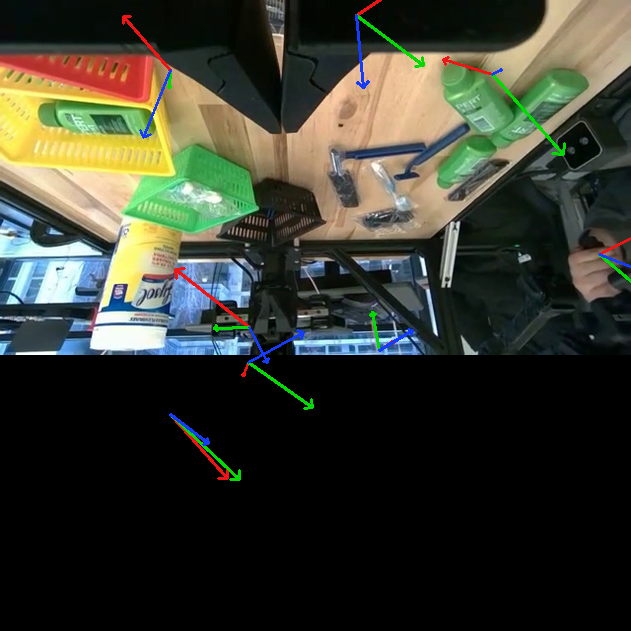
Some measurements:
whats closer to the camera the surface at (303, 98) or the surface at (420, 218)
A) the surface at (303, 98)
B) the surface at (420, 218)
A
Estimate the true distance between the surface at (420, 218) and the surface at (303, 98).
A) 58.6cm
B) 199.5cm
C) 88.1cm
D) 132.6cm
A
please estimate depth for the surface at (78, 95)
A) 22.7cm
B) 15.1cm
A
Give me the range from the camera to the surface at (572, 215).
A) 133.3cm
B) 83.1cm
A
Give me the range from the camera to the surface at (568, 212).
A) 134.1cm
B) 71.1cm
A
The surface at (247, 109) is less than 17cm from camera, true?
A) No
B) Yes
B
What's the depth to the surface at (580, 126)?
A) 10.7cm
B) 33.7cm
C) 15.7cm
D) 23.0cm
B
